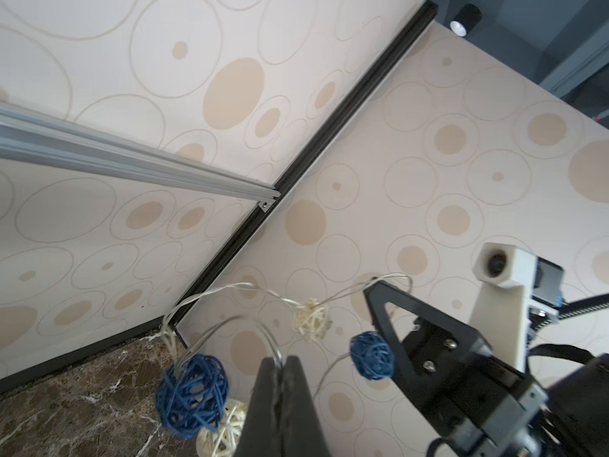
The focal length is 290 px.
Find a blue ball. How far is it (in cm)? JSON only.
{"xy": [371, 354], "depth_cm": 18.7}
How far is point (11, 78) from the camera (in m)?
0.219
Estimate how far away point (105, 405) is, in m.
0.517
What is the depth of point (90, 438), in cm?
46.9
